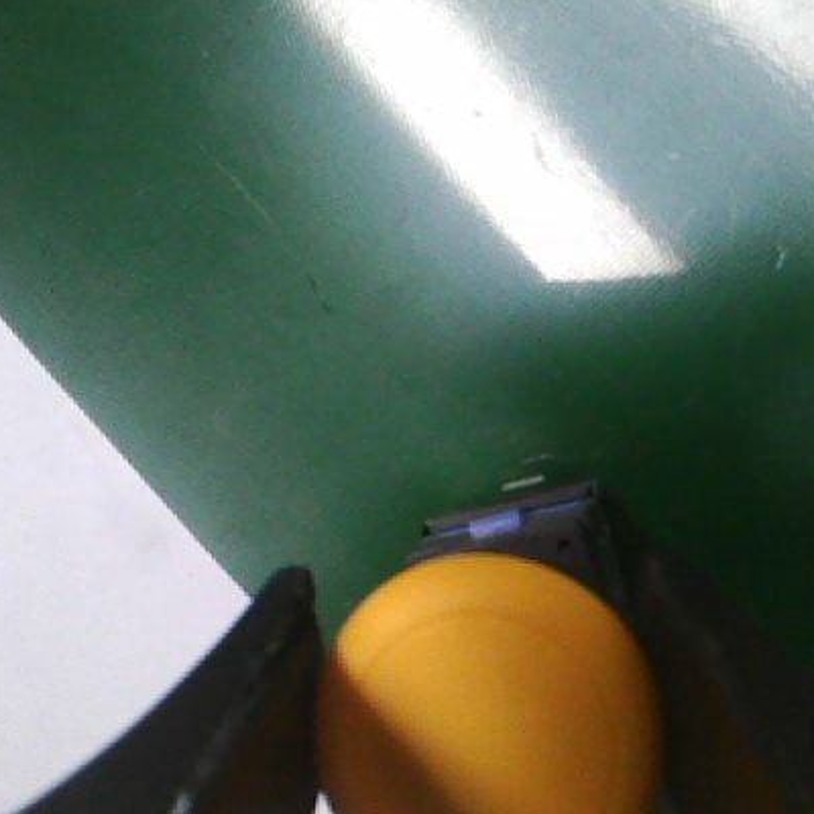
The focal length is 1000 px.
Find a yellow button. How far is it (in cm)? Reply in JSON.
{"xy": [491, 727], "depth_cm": 9.2}
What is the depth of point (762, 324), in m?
0.170
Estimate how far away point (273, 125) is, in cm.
18.3
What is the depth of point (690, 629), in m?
0.094
